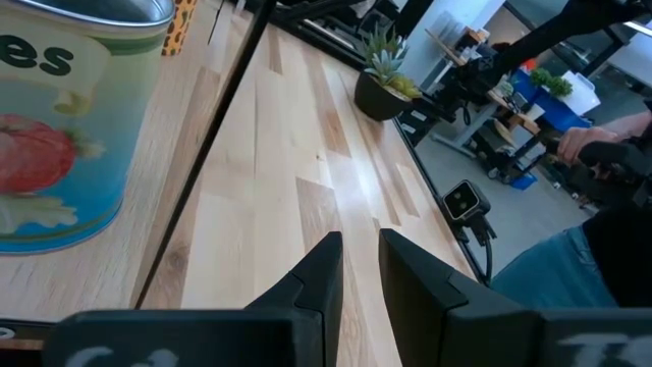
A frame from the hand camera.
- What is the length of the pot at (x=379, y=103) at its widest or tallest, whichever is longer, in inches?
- 3.4 inches.
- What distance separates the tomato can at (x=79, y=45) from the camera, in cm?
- Roughly 8.2 centimeters.
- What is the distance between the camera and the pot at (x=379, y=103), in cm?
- The pot at (x=379, y=103) sits about 54.9 centimeters away.
